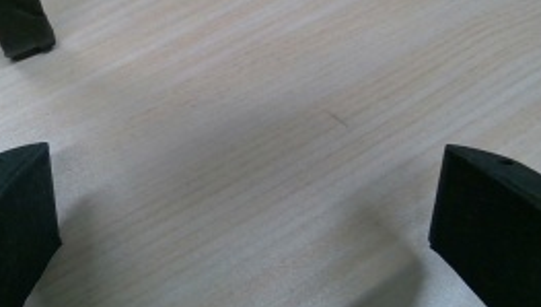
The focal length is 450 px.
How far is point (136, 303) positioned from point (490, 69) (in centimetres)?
11.7

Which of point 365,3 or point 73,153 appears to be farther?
point 365,3

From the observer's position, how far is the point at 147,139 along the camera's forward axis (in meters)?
0.107

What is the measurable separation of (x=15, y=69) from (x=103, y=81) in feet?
0.075

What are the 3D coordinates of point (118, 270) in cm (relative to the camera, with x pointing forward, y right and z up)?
(9.2, -3.2, -2.5)

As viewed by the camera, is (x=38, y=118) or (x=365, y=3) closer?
(x=38, y=118)

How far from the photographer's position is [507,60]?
0.141 metres

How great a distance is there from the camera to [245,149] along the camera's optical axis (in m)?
0.111

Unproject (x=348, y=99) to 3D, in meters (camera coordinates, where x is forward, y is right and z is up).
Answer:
(0.123, 0.020, 0.014)

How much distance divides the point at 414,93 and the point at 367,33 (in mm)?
22

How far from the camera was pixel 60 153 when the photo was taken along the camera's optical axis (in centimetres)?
10.0

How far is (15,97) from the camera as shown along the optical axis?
0.103 metres

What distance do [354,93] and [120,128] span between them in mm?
63

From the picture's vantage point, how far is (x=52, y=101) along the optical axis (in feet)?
0.343

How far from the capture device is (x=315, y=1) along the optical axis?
137 millimetres

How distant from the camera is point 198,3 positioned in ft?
0.420

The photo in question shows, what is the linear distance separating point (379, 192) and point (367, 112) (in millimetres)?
22

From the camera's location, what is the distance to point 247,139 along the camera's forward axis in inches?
4.43

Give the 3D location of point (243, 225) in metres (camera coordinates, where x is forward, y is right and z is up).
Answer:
(0.103, -0.006, -0.016)
